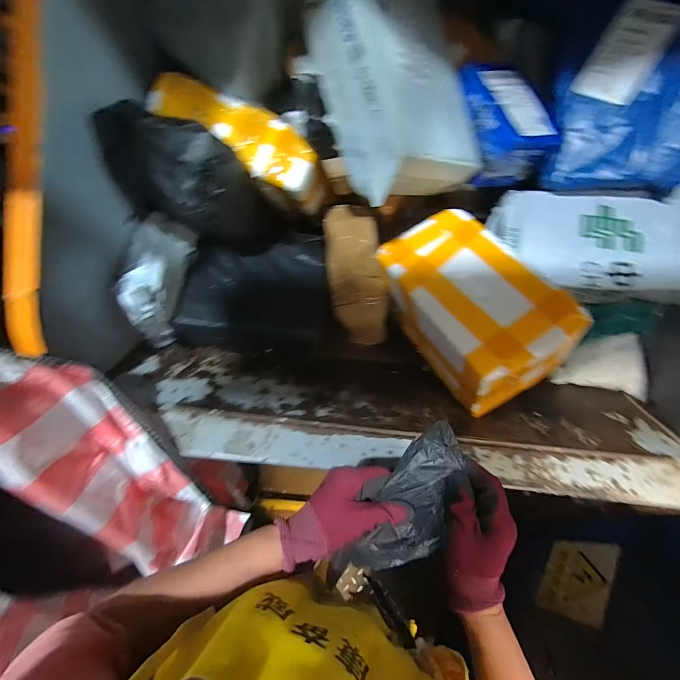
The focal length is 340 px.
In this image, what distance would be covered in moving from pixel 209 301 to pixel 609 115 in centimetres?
72.3

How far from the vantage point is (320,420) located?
0.538 metres

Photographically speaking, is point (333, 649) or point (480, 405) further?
point (480, 405)

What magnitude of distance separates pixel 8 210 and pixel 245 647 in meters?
0.552

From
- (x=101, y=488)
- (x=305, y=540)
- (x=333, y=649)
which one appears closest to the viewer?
(x=333, y=649)

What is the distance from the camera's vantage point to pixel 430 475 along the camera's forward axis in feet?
1.135

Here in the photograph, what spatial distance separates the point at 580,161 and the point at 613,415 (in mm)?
432

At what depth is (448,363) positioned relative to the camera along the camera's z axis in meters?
0.525

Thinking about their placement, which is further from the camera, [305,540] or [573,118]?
[573,118]

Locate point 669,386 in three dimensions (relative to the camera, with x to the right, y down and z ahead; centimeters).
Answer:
(57.7, 8.1, 58.4)

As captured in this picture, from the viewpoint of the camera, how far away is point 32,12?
39.9cm

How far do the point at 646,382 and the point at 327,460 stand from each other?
61.4 centimetres

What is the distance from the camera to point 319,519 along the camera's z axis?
1.071 ft

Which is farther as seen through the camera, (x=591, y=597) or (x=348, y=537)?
(x=591, y=597)

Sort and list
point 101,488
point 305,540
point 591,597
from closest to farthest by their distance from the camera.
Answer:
point 305,540
point 101,488
point 591,597

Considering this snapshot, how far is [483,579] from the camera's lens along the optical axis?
0.313 m

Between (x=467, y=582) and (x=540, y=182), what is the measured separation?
0.596m

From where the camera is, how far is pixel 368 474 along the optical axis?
354 millimetres

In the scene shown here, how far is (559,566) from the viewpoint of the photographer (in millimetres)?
726

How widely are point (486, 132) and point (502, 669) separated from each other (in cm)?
65.3

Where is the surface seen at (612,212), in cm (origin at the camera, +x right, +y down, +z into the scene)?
(44.8, -20.8, 54.7)

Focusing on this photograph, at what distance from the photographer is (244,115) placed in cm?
57.5

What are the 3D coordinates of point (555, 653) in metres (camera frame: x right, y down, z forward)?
(0.395, 0.573, 0.613)
